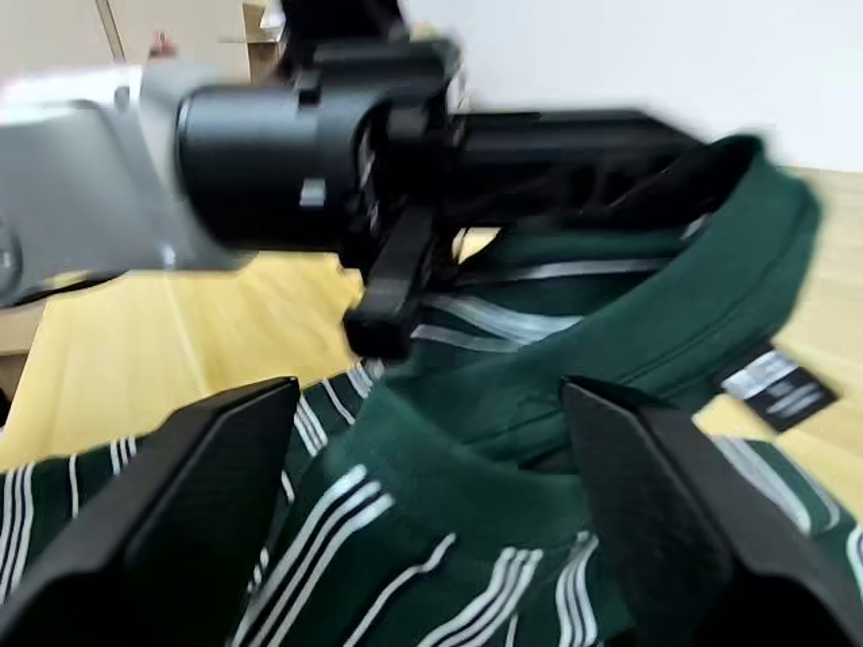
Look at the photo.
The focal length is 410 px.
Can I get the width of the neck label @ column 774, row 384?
1.8 centimetres, roughly.

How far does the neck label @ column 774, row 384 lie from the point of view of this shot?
9.3 centimetres or so.

